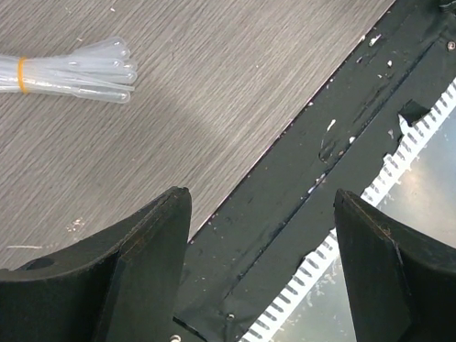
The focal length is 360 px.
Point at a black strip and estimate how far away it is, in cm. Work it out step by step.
Location: (245, 254)
Endpoints: (187, 323), (449, 13)
Size in the image = sqrt((449 - 187)^2 + (323 - 13)^2) = 406 px
Physical size ≈ 40.2 cm
Distance from the camera = focal length * physical size / size in the image = 360 * 40.2 / 406 = 35.6 cm
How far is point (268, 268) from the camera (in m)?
0.34
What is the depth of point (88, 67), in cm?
25.3
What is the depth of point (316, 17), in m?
0.33
